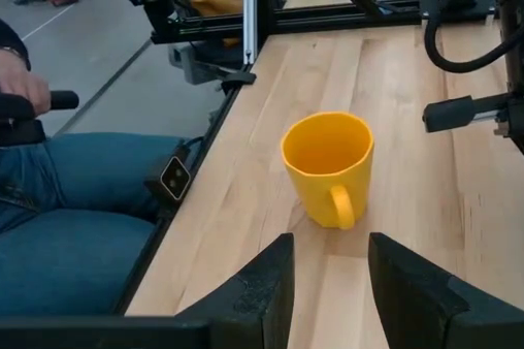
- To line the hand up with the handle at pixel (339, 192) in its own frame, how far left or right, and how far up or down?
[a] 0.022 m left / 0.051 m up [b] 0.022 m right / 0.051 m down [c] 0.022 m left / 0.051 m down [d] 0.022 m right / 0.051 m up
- b
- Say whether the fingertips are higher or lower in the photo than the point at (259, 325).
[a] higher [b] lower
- a
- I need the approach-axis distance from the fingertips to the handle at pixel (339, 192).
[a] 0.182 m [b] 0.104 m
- a
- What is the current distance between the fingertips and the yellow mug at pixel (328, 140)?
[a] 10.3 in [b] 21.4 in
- a
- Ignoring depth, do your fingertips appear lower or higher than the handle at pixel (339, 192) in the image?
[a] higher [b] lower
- b
